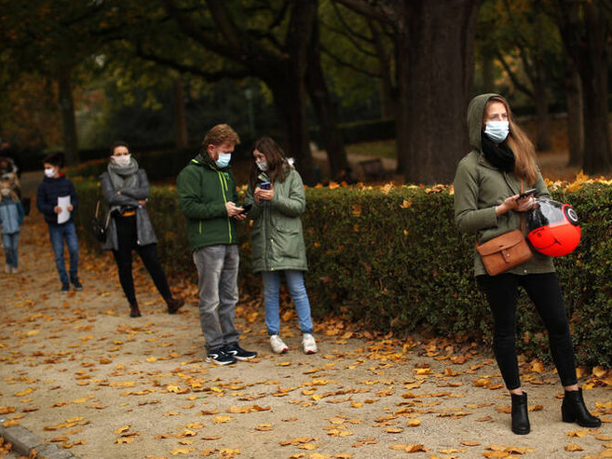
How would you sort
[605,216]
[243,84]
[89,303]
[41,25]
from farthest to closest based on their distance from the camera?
[243,84], [41,25], [89,303], [605,216]

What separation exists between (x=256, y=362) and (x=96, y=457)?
2.54 meters

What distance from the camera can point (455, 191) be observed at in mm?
5389

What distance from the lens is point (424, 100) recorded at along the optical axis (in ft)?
40.7

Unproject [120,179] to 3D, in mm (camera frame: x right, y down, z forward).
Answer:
(-2203, -599, 10234)

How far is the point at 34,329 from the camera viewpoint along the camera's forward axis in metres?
10.3

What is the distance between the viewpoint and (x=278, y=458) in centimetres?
527

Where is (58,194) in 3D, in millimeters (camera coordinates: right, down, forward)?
(-3624, -520, 12639)

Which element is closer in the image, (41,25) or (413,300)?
(413,300)

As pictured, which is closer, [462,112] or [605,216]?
[605,216]

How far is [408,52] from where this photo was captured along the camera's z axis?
12.4m

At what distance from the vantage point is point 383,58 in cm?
2918

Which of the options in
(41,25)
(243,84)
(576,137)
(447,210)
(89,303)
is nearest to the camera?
(447,210)

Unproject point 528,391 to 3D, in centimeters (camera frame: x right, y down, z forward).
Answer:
(165, 120, 625)

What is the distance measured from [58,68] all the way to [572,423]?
833 inches

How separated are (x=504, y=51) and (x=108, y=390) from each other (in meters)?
28.6

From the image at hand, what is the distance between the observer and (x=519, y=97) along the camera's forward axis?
6218cm

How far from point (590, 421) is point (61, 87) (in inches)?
1284

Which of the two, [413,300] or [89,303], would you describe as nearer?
[413,300]

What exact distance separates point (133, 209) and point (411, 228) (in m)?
3.91

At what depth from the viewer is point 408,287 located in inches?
315

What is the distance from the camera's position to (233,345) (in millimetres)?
8107

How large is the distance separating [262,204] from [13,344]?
3.51 m
